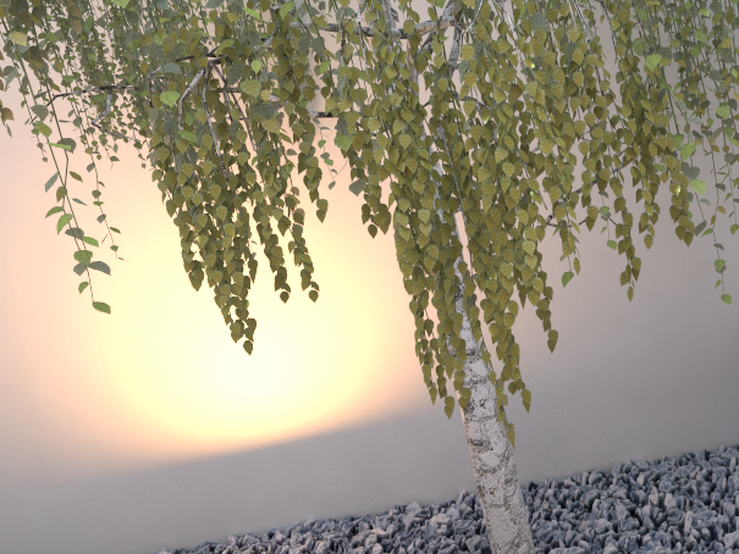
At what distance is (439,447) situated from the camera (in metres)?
3.36

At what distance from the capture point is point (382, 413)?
339 cm

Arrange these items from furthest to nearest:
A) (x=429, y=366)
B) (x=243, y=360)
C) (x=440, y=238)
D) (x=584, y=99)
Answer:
(x=243, y=360), (x=429, y=366), (x=440, y=238), (x=584, y=99)

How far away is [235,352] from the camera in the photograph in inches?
137

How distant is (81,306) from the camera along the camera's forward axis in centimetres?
359

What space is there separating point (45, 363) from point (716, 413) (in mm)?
2092

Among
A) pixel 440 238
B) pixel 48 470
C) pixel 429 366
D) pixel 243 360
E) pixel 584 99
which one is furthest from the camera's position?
pixel 48 470

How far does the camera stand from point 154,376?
3.58 m

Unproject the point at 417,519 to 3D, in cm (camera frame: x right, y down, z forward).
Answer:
(15, 75, 327)

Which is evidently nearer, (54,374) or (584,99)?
(584,99)

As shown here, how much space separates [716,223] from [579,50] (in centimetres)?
162

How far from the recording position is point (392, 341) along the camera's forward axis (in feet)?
10.9

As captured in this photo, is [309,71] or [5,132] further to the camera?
[5,132]

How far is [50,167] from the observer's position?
3525 mm

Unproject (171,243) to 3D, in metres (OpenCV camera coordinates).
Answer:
(-0.57, -0.10, 3.47)

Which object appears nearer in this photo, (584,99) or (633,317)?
(584,99)

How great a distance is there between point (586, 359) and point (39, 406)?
5.65 ft

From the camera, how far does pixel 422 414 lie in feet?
11.0

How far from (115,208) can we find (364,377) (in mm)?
887

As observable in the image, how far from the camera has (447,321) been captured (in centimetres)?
173

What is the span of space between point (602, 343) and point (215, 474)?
4.30ft

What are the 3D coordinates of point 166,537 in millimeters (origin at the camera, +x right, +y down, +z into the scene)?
(-616, 852, 3683)

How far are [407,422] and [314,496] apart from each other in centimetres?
40
